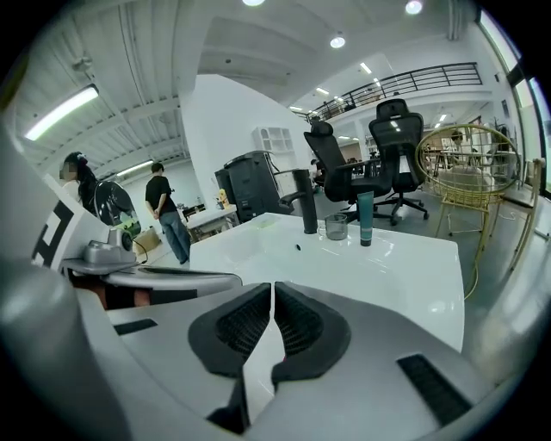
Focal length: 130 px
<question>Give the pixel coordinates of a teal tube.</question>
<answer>(367, 218)</answer>
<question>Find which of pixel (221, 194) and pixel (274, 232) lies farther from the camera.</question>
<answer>pixel (221, 194)</answer>
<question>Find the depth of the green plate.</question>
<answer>I don't see the green plate anywhere in the frame.</answer>
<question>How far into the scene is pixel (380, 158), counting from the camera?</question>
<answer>roughly 3.2 feet</answer>
